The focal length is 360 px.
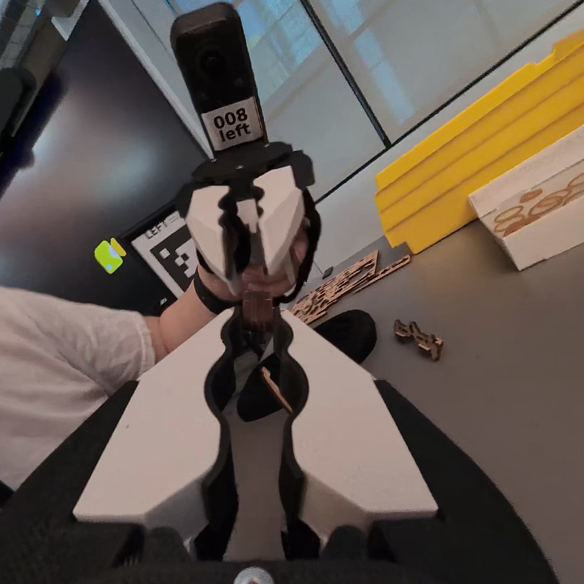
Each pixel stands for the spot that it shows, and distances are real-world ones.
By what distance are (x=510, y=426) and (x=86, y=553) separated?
0.692 feet

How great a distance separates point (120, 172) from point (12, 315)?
1.404 m

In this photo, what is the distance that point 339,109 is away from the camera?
2772 millimetres

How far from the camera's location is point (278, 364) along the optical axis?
17.40 inches

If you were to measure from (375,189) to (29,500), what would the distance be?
9.544 feet

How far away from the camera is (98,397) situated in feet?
1.241

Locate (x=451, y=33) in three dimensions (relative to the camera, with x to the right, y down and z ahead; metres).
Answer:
(0.945, -1.540, 2.535)

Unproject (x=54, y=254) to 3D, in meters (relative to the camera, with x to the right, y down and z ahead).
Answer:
(-1.222, -0.182, 1.786)

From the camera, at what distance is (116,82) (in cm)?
144.9

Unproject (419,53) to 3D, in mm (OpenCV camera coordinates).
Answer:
(780, -1475, 2594)

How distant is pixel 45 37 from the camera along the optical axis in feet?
8.643

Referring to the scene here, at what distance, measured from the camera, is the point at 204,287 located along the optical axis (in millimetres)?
364

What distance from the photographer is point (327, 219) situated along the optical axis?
292.9cm

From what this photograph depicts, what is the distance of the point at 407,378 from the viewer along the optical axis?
0.952ft

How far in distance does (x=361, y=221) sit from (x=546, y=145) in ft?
8.029

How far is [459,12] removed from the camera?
2.500 meters

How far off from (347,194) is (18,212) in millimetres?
2092

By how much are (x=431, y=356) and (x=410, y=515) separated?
0.252 metres
